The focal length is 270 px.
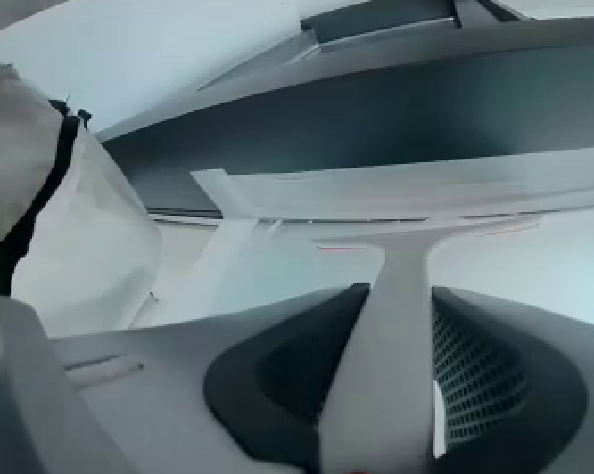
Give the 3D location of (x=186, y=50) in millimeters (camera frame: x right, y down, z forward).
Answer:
(-341, -471, 657)

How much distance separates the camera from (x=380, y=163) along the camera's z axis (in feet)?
0.52

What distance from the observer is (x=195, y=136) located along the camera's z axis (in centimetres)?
21.1

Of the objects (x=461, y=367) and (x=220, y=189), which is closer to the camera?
(x=461, y=367)

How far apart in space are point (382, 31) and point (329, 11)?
0.778ft

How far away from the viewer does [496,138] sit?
4.34 inches

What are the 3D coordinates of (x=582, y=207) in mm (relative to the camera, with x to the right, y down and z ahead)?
(186, -6, 116)

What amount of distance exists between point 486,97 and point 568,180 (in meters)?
0.09

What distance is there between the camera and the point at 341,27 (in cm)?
86.2

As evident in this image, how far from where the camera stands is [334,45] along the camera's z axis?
88.8cm

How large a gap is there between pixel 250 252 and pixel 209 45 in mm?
751

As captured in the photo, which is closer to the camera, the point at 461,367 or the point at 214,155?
the point at 461,367

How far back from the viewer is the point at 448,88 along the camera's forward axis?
10.2 centimetres

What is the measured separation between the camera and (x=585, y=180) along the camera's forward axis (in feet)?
0.34

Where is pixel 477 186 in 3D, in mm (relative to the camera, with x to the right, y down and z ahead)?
(110, -27, 141)

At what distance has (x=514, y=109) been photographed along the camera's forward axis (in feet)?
0.31

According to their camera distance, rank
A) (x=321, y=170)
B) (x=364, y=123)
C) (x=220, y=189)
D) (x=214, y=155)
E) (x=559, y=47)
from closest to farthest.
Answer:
(x=559, y=47) < (x=364, y=123) < (x=321, y=170) < (x=214, y=155) < (x=220, y=189)

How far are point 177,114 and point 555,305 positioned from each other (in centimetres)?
28.3

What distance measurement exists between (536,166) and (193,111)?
0.23 m

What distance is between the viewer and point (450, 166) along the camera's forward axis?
5.43 inches

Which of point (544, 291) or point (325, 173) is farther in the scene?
point (325, 173)

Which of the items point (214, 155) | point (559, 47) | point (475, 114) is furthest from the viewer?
point (214, 155)

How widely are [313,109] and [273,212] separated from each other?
0.12 meters
